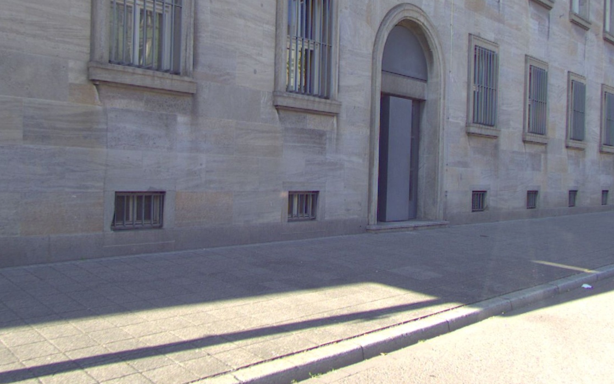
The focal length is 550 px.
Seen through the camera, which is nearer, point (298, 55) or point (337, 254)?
point (337, 254)

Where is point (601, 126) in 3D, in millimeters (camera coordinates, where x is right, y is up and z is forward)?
(10638, 2318, 21229)

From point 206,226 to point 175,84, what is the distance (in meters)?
2.14

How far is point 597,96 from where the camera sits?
20819 millimetres

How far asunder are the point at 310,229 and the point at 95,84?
472 cm

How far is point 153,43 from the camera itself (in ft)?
26.0

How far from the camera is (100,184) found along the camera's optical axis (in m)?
7.07

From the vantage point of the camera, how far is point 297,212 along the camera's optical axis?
10120 mm

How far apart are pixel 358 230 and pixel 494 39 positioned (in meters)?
7.10

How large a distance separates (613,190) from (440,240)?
48.7 feet

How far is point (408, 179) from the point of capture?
1275 centimetres

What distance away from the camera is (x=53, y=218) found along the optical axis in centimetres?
660

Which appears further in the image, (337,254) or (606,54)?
(606,54)

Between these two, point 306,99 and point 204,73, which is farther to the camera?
point 306,99

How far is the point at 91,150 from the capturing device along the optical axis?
22.7ft

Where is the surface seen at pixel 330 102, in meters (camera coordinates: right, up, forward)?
(0.41, 1.61, 10.21)

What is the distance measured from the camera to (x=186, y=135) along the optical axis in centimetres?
802

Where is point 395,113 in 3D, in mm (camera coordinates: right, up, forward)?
(1928, 1669, 12318)

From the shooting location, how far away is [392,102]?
12261mm

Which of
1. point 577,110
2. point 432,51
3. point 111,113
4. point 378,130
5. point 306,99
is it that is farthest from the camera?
point 577,110

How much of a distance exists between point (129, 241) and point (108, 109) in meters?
1.77

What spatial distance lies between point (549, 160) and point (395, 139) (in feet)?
25.8

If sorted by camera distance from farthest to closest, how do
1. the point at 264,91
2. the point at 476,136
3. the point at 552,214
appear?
1. the point at 552,214
2. the point at 476,136
3. the point at 264,91
